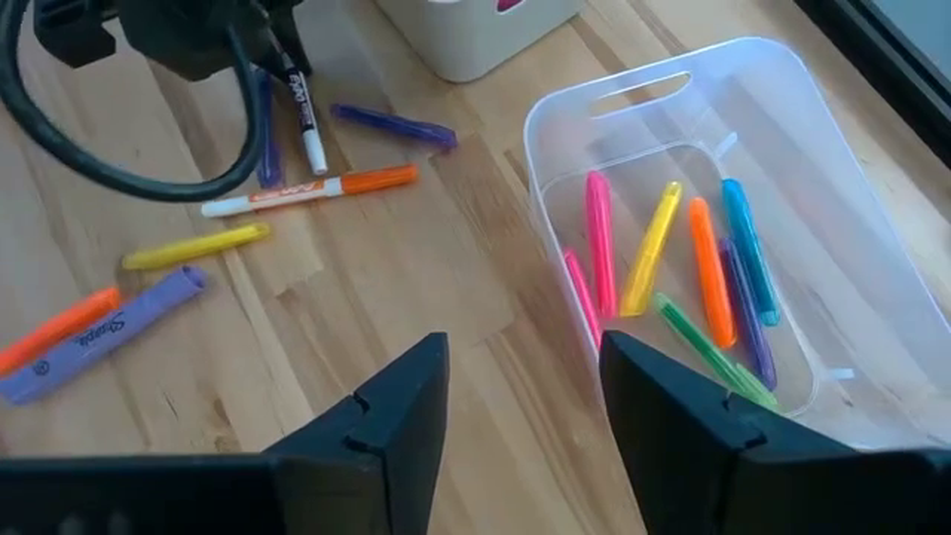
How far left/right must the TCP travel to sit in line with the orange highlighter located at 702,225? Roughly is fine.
12 centimeters right
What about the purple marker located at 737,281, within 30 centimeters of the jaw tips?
Yes
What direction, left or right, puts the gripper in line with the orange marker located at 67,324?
Left
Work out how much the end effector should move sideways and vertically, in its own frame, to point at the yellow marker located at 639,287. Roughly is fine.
8 centimeters right, then 5 centimeters down
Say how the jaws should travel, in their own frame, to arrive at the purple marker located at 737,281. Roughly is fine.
13 centimeters right, then 5 centimeters down, then 16 centimeters forward
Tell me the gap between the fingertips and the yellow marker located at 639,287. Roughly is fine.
18 centimeters
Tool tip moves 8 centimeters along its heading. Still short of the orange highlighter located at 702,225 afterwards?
Yes
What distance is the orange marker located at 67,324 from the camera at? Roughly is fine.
28 centimeters
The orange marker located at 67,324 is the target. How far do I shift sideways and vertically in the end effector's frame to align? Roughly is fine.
26 centimeters left, then 7 centimeters down
